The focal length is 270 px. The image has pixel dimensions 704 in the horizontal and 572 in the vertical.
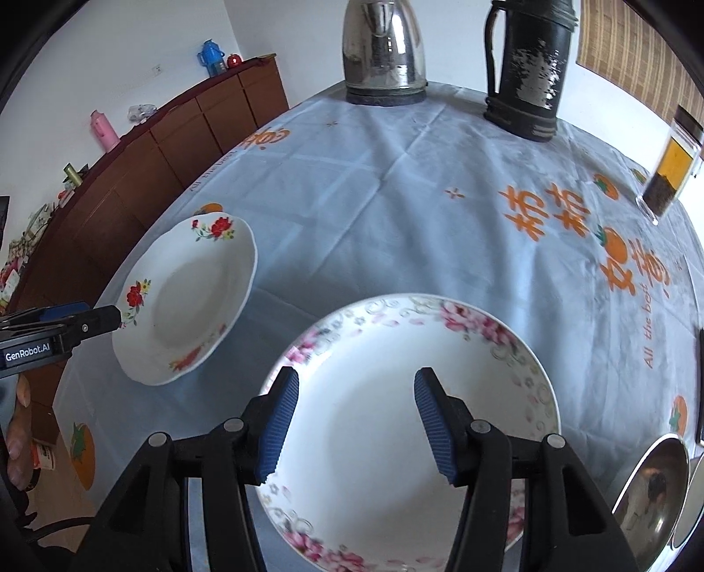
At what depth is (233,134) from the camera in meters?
1.633

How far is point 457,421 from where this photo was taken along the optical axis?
77 mm

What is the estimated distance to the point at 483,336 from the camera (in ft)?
0.497

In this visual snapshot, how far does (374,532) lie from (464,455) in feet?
0.370

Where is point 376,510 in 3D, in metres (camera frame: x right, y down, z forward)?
(0.013, 0.127, 0.129)

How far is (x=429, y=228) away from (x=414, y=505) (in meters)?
0.220

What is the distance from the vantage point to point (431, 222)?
235 millimetres

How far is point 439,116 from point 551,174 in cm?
20.5

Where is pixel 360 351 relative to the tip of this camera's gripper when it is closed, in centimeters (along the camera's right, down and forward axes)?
(0.3, -0.5, 4.3)

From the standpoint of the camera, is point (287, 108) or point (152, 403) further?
point (287, 108)

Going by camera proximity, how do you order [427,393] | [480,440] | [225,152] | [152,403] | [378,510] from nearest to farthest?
1. [480,440]
2. [427,393]
3. [378,510]
4. [152,403]
5. [225,152]

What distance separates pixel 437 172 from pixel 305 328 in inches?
8.84

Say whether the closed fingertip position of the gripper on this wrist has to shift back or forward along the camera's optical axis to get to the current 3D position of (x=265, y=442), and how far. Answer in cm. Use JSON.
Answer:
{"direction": "back", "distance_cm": 5.8}

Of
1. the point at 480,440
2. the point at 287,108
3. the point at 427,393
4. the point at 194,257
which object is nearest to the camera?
the point at 480,440

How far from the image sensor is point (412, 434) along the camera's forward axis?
15.1 cm

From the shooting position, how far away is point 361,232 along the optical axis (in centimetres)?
23.8

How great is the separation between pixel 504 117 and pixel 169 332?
542 millimetres

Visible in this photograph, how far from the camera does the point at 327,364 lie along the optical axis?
0.551 ft

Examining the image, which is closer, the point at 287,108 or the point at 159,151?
the point at 159,151

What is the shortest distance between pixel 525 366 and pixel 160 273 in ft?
1.097

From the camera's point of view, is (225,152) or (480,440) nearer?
(480,440)

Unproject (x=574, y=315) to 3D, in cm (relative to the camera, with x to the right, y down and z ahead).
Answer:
(18.7, 1.1, 17.4)

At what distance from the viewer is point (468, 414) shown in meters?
0.080

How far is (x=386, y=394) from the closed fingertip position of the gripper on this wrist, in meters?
0.046

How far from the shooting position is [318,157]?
313mm

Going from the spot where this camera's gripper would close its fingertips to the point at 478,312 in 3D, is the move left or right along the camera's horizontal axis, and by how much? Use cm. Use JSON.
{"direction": "right", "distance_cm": 7.1}

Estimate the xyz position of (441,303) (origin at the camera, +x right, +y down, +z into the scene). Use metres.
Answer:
(0.052, 0.000, 0.156)
